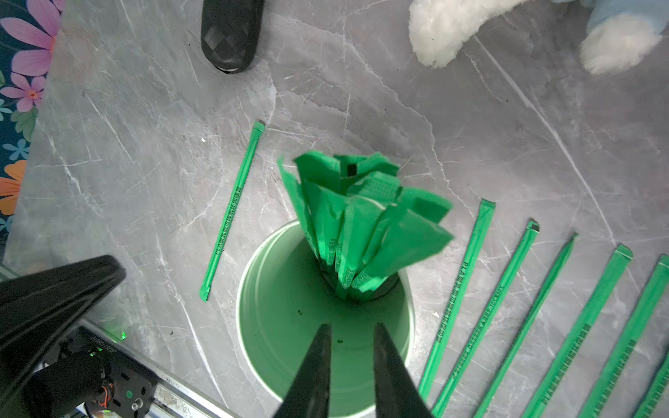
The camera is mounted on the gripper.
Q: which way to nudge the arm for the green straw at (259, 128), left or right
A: That's left.
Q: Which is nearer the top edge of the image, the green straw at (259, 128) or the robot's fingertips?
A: The green straw at (259, 128) is nearer the top of the image than the robot's fingertips.
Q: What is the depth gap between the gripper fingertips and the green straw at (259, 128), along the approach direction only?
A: Looks like 9.5 inches.
